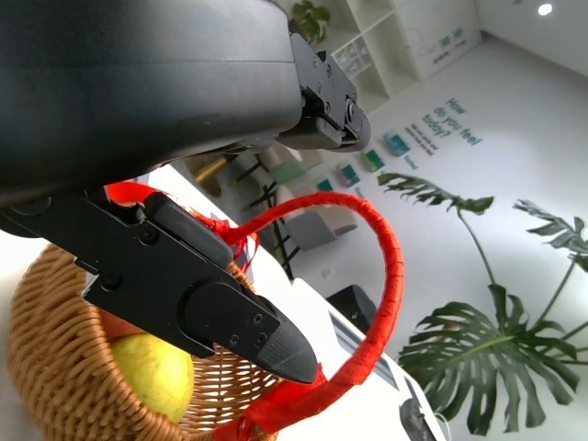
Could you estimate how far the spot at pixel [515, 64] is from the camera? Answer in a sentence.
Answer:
The photo places the spot at pixel [515, 64] at a depth of 335 cm.
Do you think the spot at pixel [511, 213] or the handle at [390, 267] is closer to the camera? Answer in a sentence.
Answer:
Between the spot at pixel [511, 213] and the handle at [390, 267], the one more in the foreground is the handle at [390, 267].
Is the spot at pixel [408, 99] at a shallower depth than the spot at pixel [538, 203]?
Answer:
No.
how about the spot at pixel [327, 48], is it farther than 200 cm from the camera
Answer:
Yes.
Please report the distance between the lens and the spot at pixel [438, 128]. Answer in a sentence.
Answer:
The camera sees the spot at pixel [438, 128] at a depth of 344 cm.
